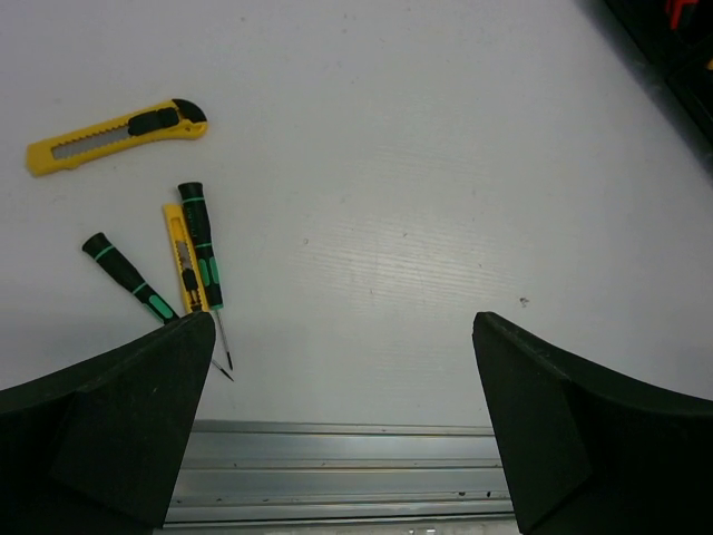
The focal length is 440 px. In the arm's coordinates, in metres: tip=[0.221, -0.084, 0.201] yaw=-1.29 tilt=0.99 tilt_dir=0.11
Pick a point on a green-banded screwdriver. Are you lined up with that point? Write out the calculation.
Green-banded screwdriver: at (192, 190)
Where the gripper would land if it went straight down: (292, 314)
Gap right in the picture: about -0.076 m
Gap up in the picture: about 0.092 m
Picture right, in the arm's axes = (cos(yaw), sin(yaw)) = (cos(-1.29), sin(-1.29)) = (0.277, -0.961)
Picture up, in the arm's axes = (-sin(yaw), cos(yaw)) = (0.961, 0.277)
Move = gap right * picture right + gap up * picture up = -0.076 * (0.277, -0.961) + 0.092 * (0.961, 0.277) = (0.067, 0.099) m
Goal = tip + move = (0.221, -0.084) + (0.067, 0.099) = (0.288, 0.015) m
Distance to move = sqrt(0.067^2 + 0.099^2) = 0.120 m
Lined up (within 0.02 m)? 0.120 >= 0.02, so no
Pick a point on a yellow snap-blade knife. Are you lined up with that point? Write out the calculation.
Yellow snap-blade knife: at (172, 119)
Where the gripper would land if it went straight down: (292, 314)
Gap right in the picture: about -0.091 m
Gap up in the picture: about 0.144 m
Picture right, in the arm's axes = (cos(yaw), sin(yaw)) = (cos(-1.29), sin(-1.29)) = (0.277, -0.961)
Picture up, in the arm's axes = (-sin(yaw), cos(yaw)) = (0.961, 0.277)
Move = gap right * picture right + gap up * picture up = -0.091 * (0.277, -0.961) + 0.144 * (0.961, 0.277) = (0.113, 0.127) m
Goal = tip + move = (0.221, -0.084) + (0.113, 0.127) = (0.334, 0.043) m
Distance to move = sqrt(0.113^2 + 0.127^2) = 0.170 m
Lined up (within 0.02 m)? 0.170 >= 0.02, so no
